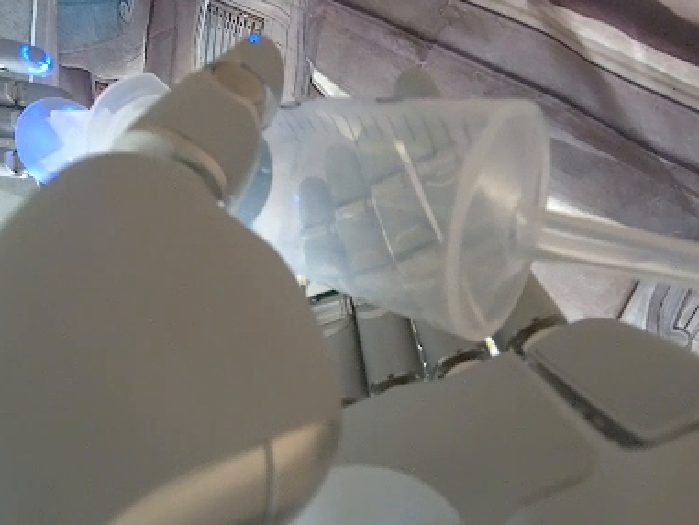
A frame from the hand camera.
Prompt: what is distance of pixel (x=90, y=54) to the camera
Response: 32.2 inches

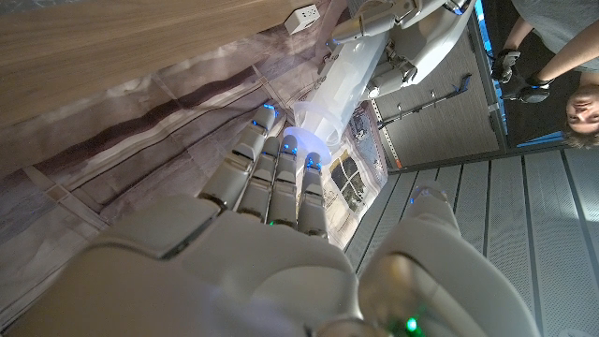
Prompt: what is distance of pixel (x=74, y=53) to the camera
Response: 12.5 inches

